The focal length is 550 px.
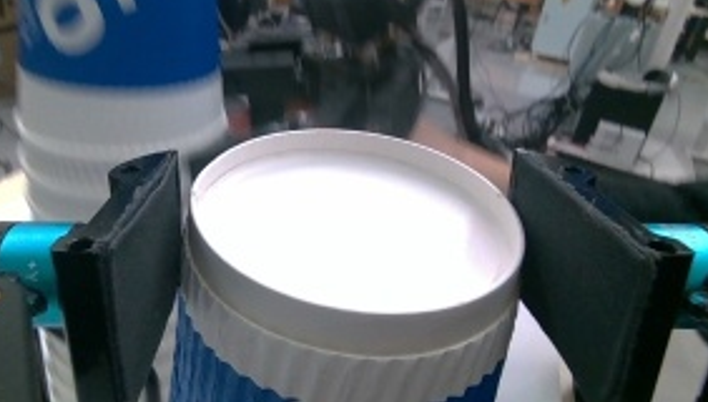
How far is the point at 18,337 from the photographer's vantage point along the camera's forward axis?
0.187 ft

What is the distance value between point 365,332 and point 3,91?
2.75 m

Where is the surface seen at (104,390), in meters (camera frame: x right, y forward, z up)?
(-0.035, 0.073, -0.026)

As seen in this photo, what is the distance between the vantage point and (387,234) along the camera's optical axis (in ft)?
0.30

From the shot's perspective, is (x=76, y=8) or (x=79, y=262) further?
(x=76, y=8)

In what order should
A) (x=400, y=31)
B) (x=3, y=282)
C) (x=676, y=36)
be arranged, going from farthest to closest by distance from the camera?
(x=676, y=36) > (x=400, y=31) > (x=3, y=282)

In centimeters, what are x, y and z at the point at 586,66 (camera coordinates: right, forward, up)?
(119.3, 293.7, 70.0)

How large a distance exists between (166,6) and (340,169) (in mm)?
100

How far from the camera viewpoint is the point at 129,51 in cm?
16.7

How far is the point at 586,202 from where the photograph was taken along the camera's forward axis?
85 mm

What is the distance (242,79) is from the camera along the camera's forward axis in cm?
26.9

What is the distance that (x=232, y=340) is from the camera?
80 mm

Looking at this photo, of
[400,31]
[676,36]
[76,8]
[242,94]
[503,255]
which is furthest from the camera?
[676,36]

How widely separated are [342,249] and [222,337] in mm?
23

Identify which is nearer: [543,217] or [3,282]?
[3,282]

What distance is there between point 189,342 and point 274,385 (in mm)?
20

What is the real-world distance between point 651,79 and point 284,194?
9.869 ft

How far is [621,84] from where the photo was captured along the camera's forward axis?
2.65m

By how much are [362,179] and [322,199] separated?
1.1cm

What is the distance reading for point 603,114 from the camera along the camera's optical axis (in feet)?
8.99

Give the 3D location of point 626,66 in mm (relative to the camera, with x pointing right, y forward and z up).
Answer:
(1332, 2809, 666)

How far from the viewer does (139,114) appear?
176 millimetres

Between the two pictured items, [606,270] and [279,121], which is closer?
[606,270]
